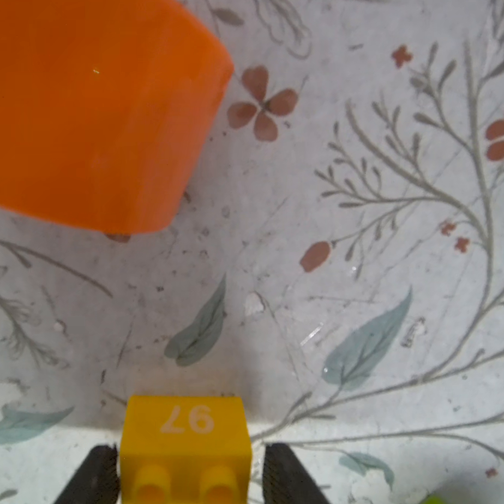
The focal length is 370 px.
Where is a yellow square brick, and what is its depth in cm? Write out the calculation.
Location: (186, 451)
Edges: (120, 478), (249, 478)
Span in the image = 249 - 120 = 129 px
Real span ~ 2.9 cm
Depth = focal length * real span / span in the image = 370 * 2.9 / 129 = 8.3 cm
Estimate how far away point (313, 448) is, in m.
0.11
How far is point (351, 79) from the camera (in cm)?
7.6
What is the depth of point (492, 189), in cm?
8.3
